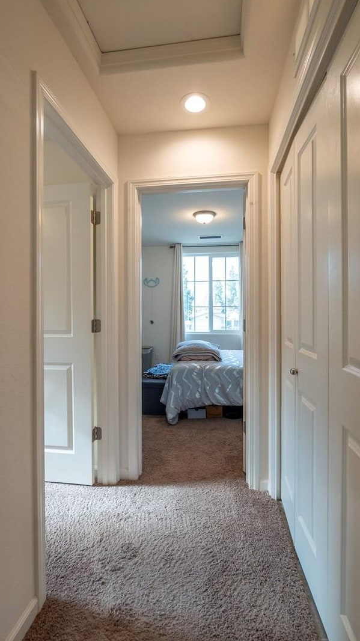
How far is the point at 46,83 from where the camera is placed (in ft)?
3.85

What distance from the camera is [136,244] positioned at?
6.70 feet

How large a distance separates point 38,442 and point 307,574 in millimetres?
1261

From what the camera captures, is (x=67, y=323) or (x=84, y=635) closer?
(x=84, y=635)

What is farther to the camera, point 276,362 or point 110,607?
point 276,362

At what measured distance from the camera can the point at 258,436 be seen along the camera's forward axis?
1.91m

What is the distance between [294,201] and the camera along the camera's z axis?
141cm

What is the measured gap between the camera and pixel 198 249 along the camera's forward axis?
5805 millimetres

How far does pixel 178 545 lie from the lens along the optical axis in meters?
1.47

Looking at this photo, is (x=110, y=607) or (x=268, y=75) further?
(x=268, y=75)

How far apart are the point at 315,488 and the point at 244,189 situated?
5.96 feet

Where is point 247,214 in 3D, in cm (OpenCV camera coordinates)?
(46, -72, 191)

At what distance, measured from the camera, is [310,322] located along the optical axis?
120cm

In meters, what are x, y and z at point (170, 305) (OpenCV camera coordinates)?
(-0.18, -0.32, 5.77)

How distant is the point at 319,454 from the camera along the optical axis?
1083 mm

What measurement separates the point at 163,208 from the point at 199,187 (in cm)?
186

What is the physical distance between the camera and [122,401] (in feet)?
6.68

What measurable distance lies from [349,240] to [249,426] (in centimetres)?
147

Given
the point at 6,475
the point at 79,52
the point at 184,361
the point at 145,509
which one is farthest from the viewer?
the point at 184,361

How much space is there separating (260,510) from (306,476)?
0.65 meters

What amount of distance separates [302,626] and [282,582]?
181 mm

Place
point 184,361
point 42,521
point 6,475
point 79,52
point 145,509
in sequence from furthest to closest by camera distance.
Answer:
point 184,361, point 145,509, point 79,52, point 42,521, point 6,475

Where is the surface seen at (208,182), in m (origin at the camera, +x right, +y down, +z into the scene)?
(0.20, -0.95, 1.93)
